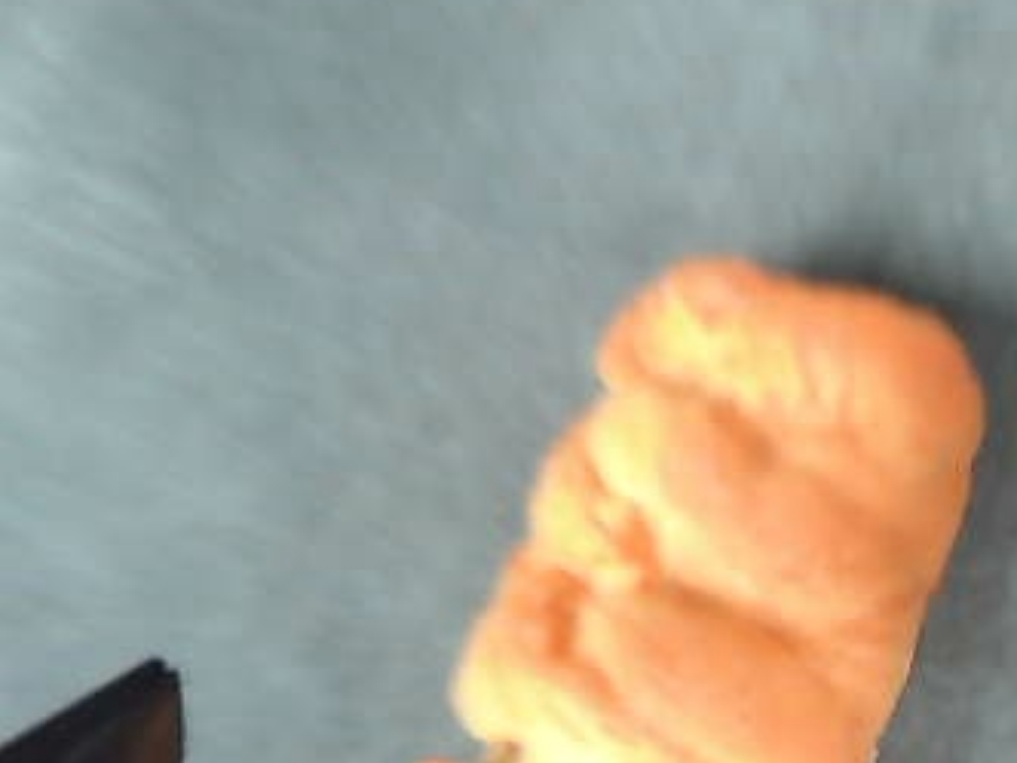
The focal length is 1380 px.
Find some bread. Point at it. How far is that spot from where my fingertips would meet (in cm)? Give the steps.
Where the fingertips would meet: pixel (620, 701), depth ≈ 12.3 cm
Bread: pixel (690, 648), depth ≈ 17.7 cm
Forward = object depth − fingertip depth = 17.7 − 12.3 = 5.4 cm
Right of the fingertips ≈ 0.9 cm
Down from the fingertips ≈ 0.6 cm
Distance = √(forward² + right² + down²) = √(5.4² + 0.9² + 0.6²) = 5.5 cm
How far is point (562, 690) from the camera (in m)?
0.18
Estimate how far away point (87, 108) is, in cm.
27.4
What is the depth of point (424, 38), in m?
0.25
